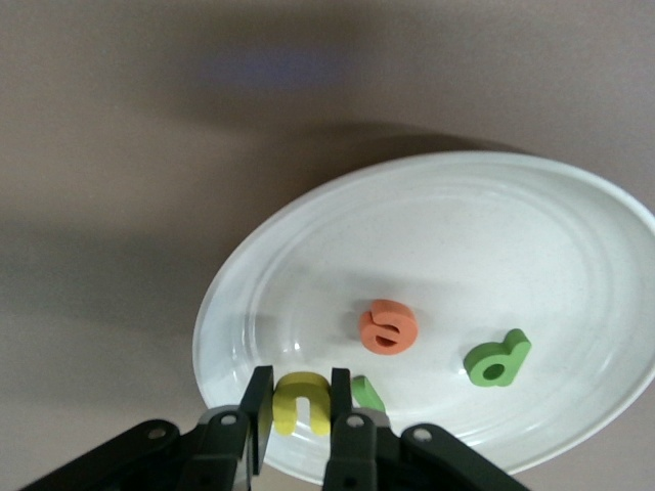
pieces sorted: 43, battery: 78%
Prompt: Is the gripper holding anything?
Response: Yes, a yellow arch-shaped piece is between its black fingers.

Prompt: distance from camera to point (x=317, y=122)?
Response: Depth: 13.7 cm.

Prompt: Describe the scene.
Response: A white plate sits on a plain greyish-brown surface with a few colourful letter- or number-like pieces on it. Black gripper fingers reach in from the bottom around a yellow piece. An orange piece and green pieces are also on the plate.

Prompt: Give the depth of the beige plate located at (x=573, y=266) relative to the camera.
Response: It's 16.4 cm away.

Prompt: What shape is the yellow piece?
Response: It is an arch, like an upside-down U.

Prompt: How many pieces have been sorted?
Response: 43 pieces

